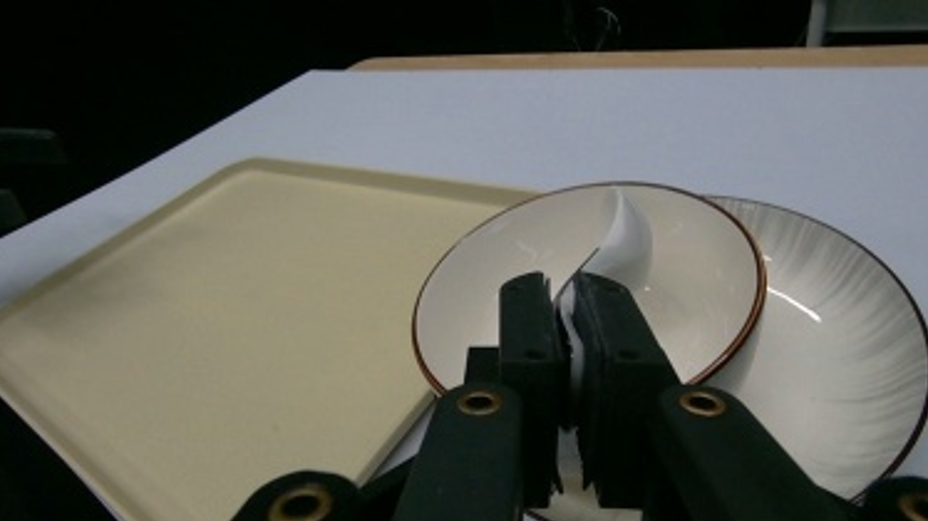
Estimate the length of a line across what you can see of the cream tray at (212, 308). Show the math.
True size ≈ 28.5 cm
Opposite edges: (68, 462), (515, 189)
Size in pixels = sqrt((515 - 68)^2 + (462 - 189)^2) = 524 px
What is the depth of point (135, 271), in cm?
41.7
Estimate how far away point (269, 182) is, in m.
0.49
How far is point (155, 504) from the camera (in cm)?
24.3
